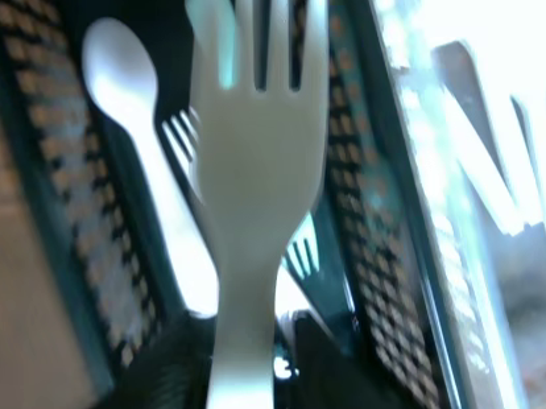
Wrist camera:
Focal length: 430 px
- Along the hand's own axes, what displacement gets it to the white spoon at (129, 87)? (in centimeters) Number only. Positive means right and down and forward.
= (-5.0, -2.2, +13.0)
